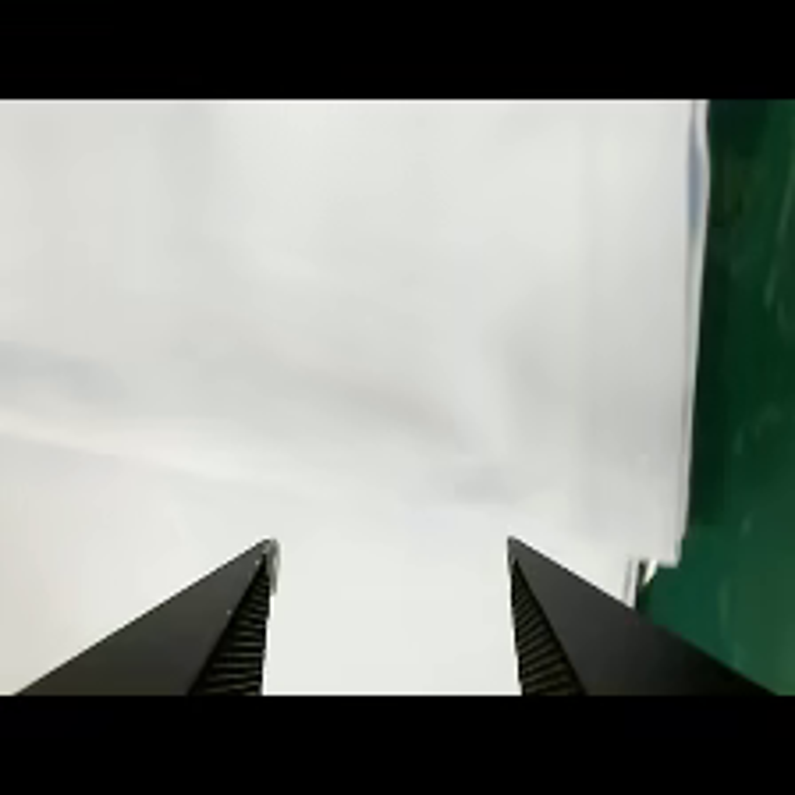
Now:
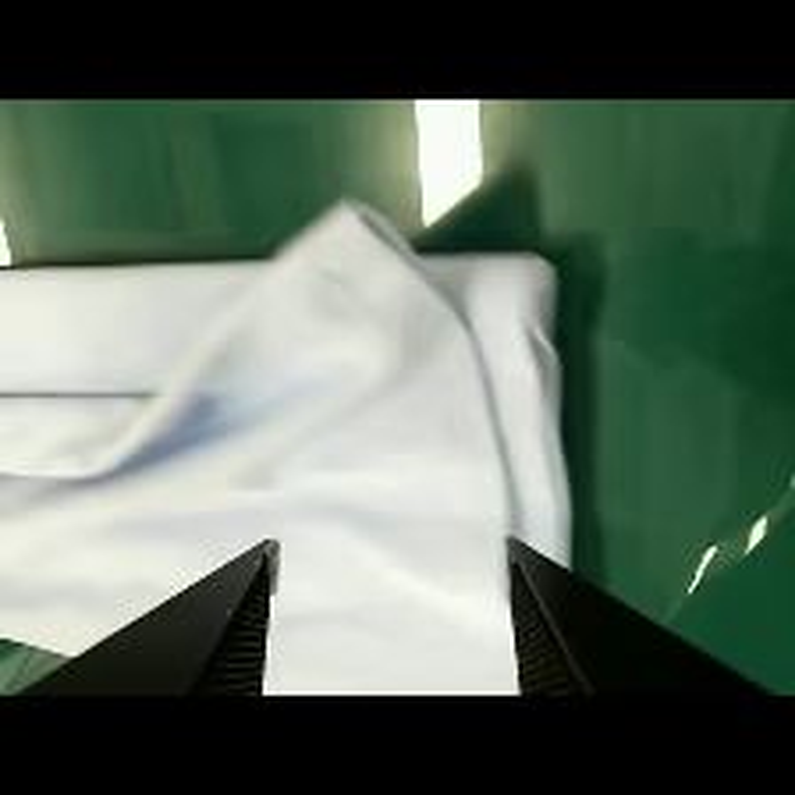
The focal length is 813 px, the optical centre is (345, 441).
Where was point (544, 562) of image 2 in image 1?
on the gripper
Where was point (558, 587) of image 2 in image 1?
on the gripper
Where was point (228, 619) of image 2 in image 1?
on the gripper
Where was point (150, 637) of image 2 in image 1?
on the gripper
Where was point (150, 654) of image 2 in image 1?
on the gripper
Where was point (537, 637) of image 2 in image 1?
on the gripper
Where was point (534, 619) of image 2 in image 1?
on the gripper
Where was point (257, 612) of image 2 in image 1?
on the gripper
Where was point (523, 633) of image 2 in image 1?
on the gripper
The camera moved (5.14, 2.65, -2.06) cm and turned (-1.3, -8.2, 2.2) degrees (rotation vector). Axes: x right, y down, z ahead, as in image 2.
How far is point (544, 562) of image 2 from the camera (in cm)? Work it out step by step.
Same point in image 1: it moves with the camera, so can't triangulate
Estimated depth ≈ 15.1 cm
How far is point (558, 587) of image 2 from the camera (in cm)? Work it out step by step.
Same point in image 1: it moves with the camera, so can't triangulate
Estimated depth ≈ 13.8 cm
